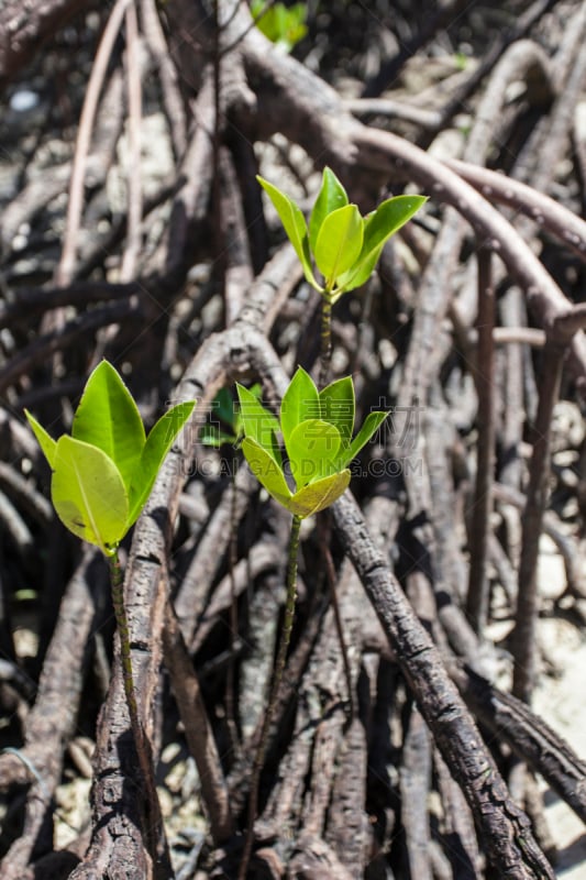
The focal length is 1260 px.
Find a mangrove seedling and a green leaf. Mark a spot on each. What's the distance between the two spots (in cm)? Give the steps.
Mangrove seedling: at (307, 495), depth: about 74.1 cm
Green leaf: at (110, 420), depth: about 70.4 cm
Gap in the image plane: about 11.8 cm
Depth gap = 74.1 - 70.4 = 3.7 cm
Straight-line distance = sqrt(gap in the image plane^2 + depth gap^2) = sqrt(11.8^2 + 3.7^2) = 12.4 cm
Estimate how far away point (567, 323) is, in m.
1.086
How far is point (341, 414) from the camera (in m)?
0.771
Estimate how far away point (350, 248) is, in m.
0.864
